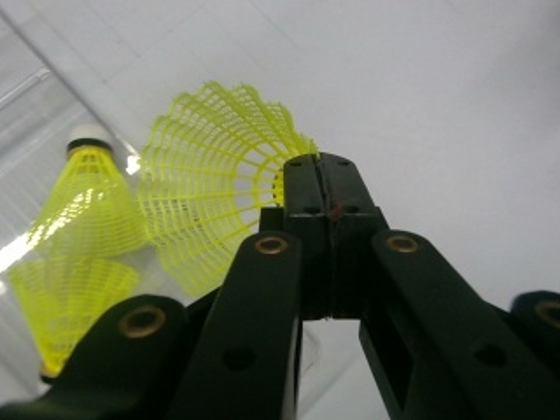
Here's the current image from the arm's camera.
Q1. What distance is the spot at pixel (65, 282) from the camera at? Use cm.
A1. 23.6 cm

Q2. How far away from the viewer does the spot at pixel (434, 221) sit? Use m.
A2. 0.275 m

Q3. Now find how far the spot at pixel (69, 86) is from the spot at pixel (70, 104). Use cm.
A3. 1.3 cm

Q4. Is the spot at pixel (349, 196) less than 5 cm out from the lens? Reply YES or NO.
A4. NO

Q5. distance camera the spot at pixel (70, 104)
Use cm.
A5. 26.7 cm

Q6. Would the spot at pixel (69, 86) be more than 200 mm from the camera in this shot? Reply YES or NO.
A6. YES

